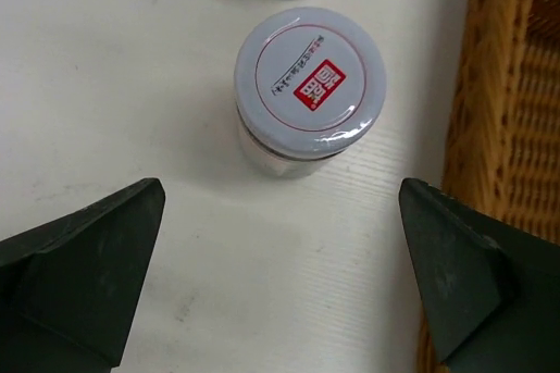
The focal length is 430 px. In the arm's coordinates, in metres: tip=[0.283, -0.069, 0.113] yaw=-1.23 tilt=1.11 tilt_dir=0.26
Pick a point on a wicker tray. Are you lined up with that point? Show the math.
Wicker tray: pixel (548, 141)
Spot straight below the gripper: (261, 209)
Gap right in the picture ≈ 0.181 m
Gap up in the picture ≈ 0.041 m
Picture right, in the arm's axes = (cos(yaw), sin(yaw)) = (cos(-1.23), sin(-1.23)) = (0.334, -0.942)
Picture up, in the arm's axes = (-sin(yaw), cos(yaw)) = (0.942, 0.334)
Move = gap right · picture right + gap up · picture up = 0.181 · (0.334, -0.942) + 0.041 · (0.942, 0.334) = (0.099, -0.157) m
New position = tip + move = (0.283, -0.069) + (0.099, -0.157) = (0.382, -0.226) m
Length of the move = √(0.099² + (-0.157)²) = 0.186 m
Lined up (within 0.02 m)? 0.186 ≥ 0.02, so no
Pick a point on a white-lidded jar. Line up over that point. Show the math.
White-lidded jar: pixel (309, 76)
Spot straight below the gripper: (261, 209)
Gap right in the picture ≈ 0.013 m
Gap up in the picture ≈ 0.046 m
Picture right, in the arm's axes = (cos(yaw), sin(yaw)) = (cos(-1.23), sin(-1.23)) = (0.334, -0.942)
Picture up, in the arm's axes = (-sin(yaw), cos(yaw)) = (0.942, 0.334)
Move = gap right · picture right + gap up · picture up = 0.013 · (0.334, -0.942) + 0.046 · (0.942, 0.334) = (0.048, 0.003) m
New position = tip + move = (0.283, -0.069) + (0.048, 0.003) = (0.331, -0.066) m
Length of the move = √(0.048² + 0.003²) = 0.048 m
Lined up before moving (within 0.02 m)? 0.048 ≥ 0.02, so no
